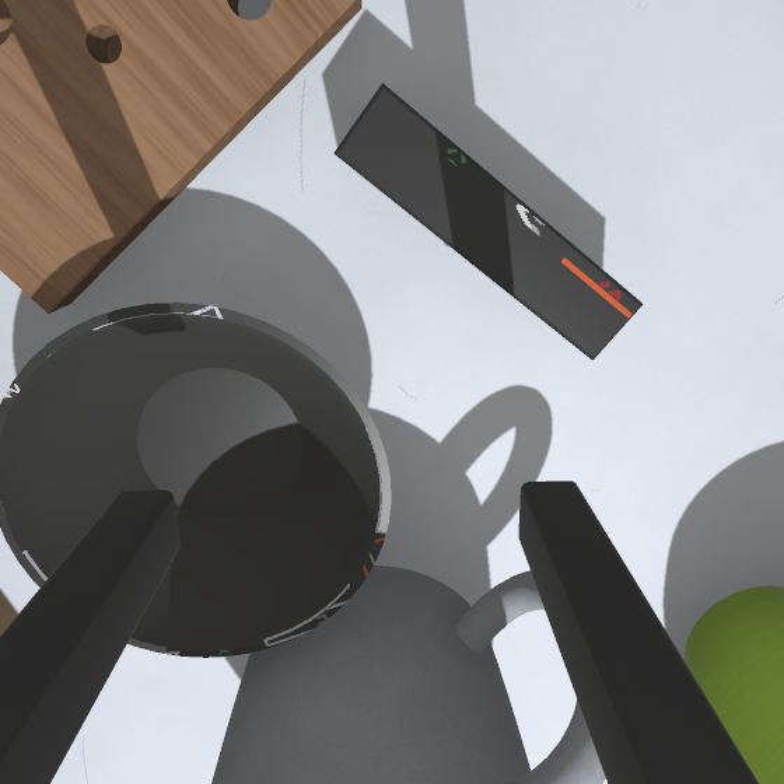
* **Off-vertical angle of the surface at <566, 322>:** 89°
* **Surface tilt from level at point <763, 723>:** 86°
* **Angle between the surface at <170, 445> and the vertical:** 90°
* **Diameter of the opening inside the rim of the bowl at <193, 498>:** 0.087 m
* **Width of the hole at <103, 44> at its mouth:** 0.007 m
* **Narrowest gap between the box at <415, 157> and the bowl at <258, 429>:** 0.035 m
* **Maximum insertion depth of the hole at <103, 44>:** 0.012 m
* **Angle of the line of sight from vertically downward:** 20°
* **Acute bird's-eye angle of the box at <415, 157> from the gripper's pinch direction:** 39°
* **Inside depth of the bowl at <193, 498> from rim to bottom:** 0.029 m
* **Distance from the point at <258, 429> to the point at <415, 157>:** 0.083 m
